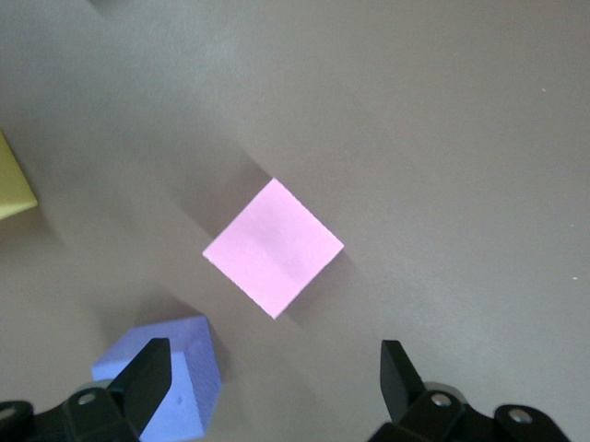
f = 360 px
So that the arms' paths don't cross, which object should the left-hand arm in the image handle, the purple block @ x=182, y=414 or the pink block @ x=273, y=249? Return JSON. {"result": "the purple block"}
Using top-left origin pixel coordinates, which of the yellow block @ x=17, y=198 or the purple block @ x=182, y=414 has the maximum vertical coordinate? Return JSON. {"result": "the purple block"}
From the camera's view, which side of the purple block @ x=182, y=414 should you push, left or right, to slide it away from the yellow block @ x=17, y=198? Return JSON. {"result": "left"}
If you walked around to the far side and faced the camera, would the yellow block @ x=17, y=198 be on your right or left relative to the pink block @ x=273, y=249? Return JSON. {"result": "right"}
